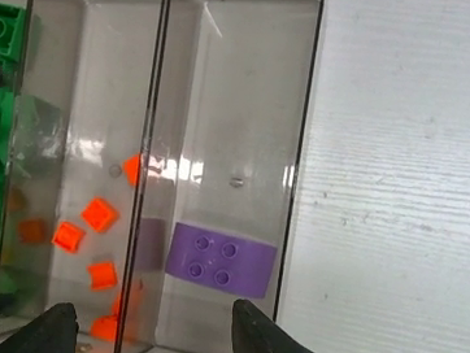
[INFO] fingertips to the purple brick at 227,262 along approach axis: 0.098m
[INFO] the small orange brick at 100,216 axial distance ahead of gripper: 0.139m
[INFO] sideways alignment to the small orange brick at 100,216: 0.038m left
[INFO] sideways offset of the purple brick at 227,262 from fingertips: 0.037m right
